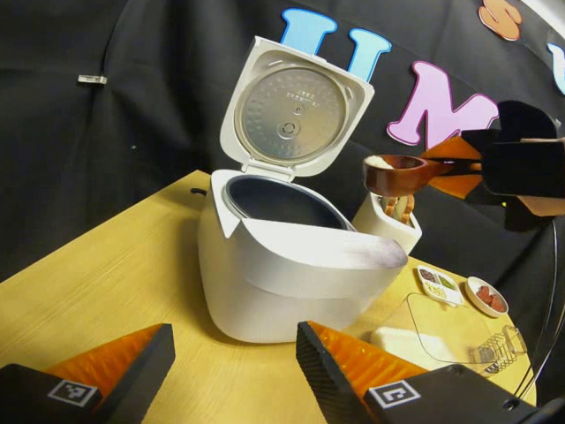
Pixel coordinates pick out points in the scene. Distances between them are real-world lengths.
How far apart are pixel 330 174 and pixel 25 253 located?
99.7cm

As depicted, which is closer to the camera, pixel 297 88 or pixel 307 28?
pixel 297 88

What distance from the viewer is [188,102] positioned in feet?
2.389

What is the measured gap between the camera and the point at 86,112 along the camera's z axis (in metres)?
0.649

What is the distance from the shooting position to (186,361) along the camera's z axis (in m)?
0.275

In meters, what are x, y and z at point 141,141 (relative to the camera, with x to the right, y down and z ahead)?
(-0.426, -0.246, 0.764)

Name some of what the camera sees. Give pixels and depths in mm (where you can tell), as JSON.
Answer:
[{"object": "wooden spoon", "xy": [403, 174]}, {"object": "wire basket", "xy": [495, 344]}, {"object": "white rice cooker", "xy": [283, 274], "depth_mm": 261}, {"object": "white chopstick holder", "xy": [389, 221], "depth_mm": 546}]

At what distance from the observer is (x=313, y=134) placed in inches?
19.76

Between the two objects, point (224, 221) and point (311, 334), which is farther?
point (224, 221)

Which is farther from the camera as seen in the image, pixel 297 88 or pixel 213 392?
pixel 297 88

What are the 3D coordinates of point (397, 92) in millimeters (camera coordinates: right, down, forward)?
(356, -387, 716)

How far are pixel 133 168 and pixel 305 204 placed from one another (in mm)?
605

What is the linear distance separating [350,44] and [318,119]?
425 mm

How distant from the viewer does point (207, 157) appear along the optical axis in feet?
2.597

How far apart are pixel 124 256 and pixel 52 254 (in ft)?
0.388

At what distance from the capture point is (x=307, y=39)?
2.183ft

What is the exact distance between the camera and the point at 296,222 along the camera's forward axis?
0.514 m

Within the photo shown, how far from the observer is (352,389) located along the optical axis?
0.276 feet
